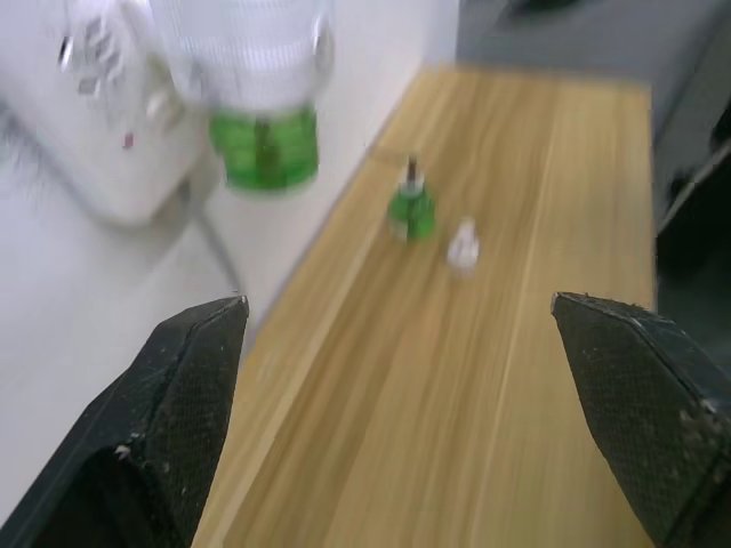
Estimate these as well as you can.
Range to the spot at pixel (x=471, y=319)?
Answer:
13.8 in or so.
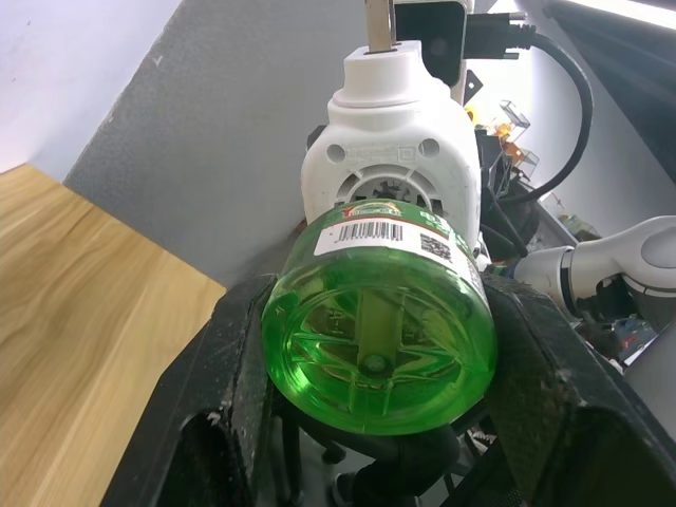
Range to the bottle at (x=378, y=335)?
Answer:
3.1 in or so.
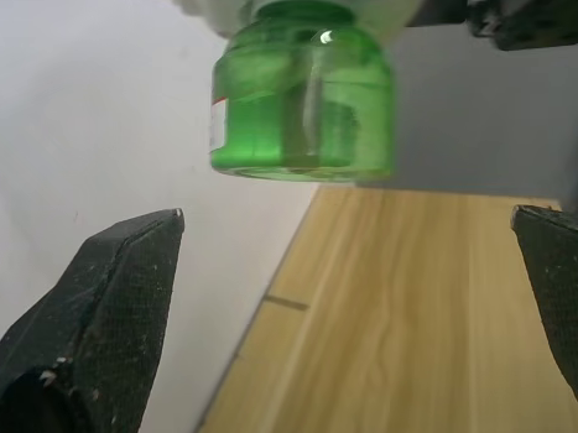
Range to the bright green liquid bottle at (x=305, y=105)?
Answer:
3.8 in or so.
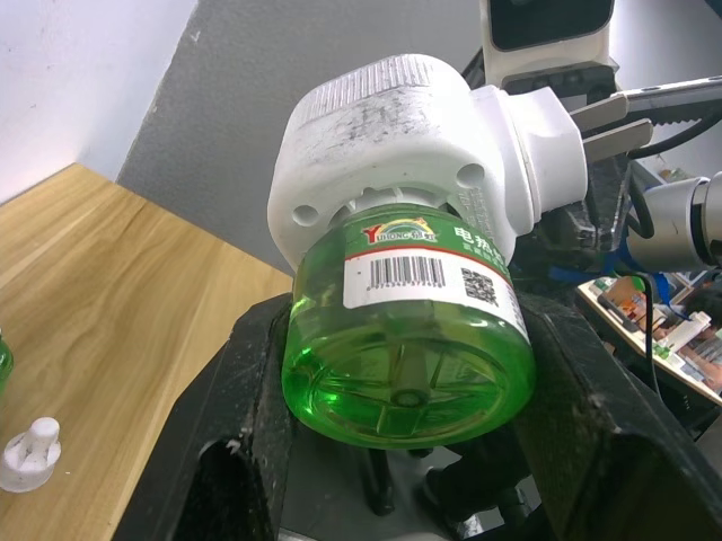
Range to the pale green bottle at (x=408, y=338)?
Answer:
2.5 in or so.
